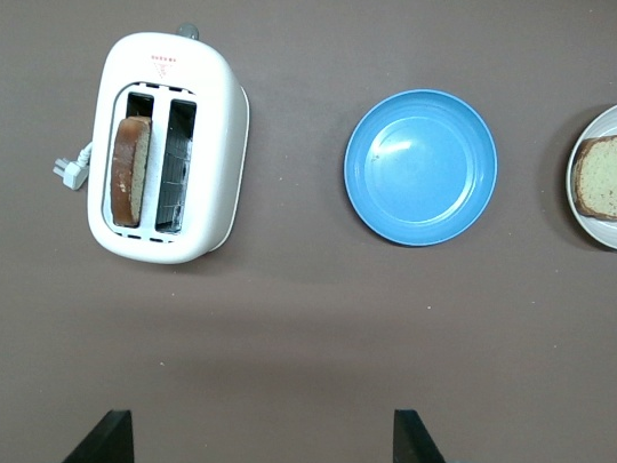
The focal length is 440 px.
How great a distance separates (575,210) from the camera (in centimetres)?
59.3

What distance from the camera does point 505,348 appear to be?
0.63 m

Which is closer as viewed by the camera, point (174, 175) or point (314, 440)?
point (174, 175)

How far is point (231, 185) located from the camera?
1.675 ft

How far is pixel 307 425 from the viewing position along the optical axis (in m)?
0.62

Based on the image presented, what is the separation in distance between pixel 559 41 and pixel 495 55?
0.09 meters

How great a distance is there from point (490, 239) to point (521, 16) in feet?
0.96

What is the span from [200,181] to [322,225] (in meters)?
0.22

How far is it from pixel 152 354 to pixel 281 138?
0.35 m

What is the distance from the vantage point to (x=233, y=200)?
0.56 m

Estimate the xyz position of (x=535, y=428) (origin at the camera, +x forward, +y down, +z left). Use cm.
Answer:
(64.2, 28.8, -33.2)

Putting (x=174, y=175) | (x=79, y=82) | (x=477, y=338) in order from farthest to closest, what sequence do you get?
(x=477, y=338) → (x=79, y=82) → (x=174, y=175)

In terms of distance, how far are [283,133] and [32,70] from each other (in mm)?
337

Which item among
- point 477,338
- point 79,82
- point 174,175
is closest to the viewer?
point 174,175

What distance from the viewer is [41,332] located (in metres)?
0.60

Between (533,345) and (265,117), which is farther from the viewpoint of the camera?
(533,345)

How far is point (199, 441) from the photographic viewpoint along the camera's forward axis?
0.62m

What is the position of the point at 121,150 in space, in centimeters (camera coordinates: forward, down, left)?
(39.1, -7.2, 16.7)

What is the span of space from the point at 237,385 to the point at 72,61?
19.23 inches

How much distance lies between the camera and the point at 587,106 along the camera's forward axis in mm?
606

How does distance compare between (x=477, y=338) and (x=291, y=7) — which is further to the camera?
(x=477, y=338)

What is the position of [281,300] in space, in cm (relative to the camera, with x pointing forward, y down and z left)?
(60.9, 9.5, 3.8)

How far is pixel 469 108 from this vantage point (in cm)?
56.8
